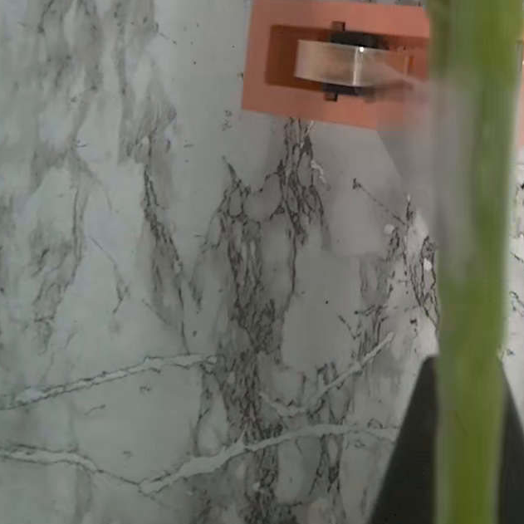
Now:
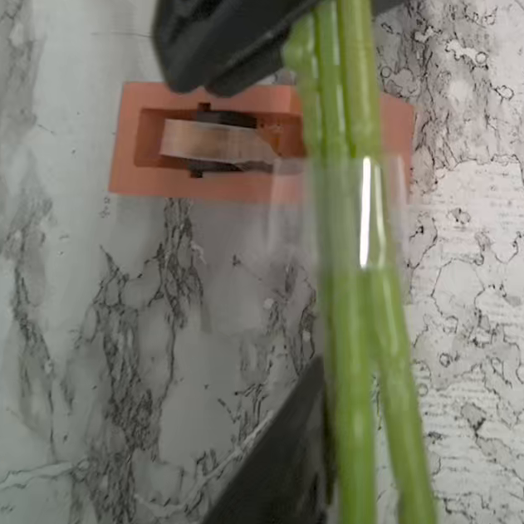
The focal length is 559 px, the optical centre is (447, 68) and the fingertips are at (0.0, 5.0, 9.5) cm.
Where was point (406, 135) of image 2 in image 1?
out of view
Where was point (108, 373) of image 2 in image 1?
[233, 278]
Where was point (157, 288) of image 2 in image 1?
[278, 203]
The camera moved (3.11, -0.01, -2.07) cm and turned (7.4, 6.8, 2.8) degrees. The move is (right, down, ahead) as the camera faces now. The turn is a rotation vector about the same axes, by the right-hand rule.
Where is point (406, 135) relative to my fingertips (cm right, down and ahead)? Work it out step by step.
Same point in image 1: out of view, so can't triangulate
Estimated depth ≈ 24.7 cm
Right of the camera ≈ -1.8 cm
Down from the camera ≈ 2.8 cm
From the fingertips = (right, down, depth) - fingertips = (-1.8, 2.8, 24.7) - (0.0, 5.0, 9.5) = (-1.8, -2.2, 15.2) cm
Between the fingers? no
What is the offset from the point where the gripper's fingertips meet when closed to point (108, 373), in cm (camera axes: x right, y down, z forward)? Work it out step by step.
Same point in image 1: (233, 278)
Lens distortion: small
With the camera's turn undone = (233, 278) rotated by (-7.4, -6.8, -2.8) degrees = (150, 394)
Shift in x = 150 - 108 = 42 px
Pixels from centre = 150 - 447 = -297 px
Depth = (focal length × move right - pixels from centre × move ahead) / shift = (559 × 3.11 - (-297) × (-2.07)) / 42 = (1738.49 - 614.79) / 42 = 1123.7 / 42 = 26.8 cm
Right of the camera ≈ -16.4 cm
Down from the camera ≈ 13.8 cm
From the fingertips = (right, down, depth) - fingertips = (-16.4, 13.8, 26.8) - (0.0, 5.0, 9.5) = (-16.4, 8.8, 17.3) cm
Between the fingers? no
